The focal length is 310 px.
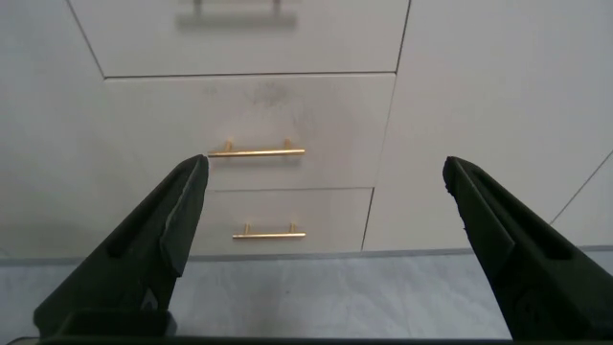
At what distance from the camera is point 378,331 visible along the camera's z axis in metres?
0.670

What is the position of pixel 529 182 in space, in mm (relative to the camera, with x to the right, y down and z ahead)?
(407, 15, 562)

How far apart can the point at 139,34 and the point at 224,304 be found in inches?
23.05

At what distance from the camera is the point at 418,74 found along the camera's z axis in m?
0.405

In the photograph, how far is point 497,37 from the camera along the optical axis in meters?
0.375

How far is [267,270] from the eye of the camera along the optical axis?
2.521 ft

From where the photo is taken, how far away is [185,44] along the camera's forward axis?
370 millimetres

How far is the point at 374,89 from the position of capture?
1.373 ft

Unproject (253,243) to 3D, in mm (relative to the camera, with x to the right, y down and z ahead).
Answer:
(-111, 148, 660)

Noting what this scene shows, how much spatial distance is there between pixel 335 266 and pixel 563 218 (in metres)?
0.505

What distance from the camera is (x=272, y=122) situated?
0.448 metres

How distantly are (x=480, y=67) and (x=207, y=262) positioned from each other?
72.0 cm

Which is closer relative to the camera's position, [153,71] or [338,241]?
[153,71]

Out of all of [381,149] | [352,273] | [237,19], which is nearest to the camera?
[237,19]

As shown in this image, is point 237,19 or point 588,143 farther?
point 588,143

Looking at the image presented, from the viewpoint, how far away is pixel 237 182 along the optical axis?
0.530m

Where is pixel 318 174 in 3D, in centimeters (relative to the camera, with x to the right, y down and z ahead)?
(2.1, 0.2, 52.3)

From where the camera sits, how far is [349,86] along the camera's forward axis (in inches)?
16.29

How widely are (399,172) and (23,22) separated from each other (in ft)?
1.770

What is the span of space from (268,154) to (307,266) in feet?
1.334

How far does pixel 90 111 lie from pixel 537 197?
78.0 cm

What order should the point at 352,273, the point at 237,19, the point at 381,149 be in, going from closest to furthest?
the point at 237,19 < the point at 381,149 < the point at 352,273

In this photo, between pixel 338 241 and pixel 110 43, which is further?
pixel 338 241
